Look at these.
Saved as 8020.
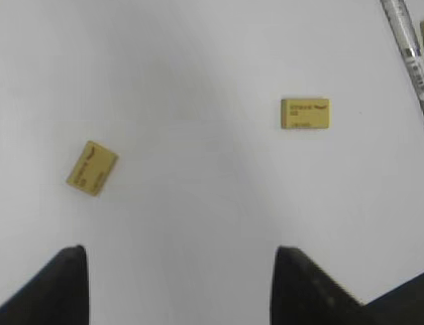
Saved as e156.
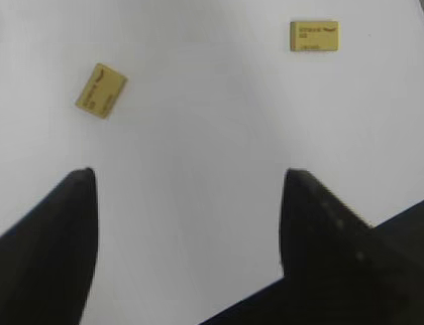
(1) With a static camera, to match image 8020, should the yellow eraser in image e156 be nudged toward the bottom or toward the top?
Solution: toward the bottom
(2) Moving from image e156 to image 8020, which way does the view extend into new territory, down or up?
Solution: up
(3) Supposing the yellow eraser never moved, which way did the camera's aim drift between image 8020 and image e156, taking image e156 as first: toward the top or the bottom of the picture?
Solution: the top
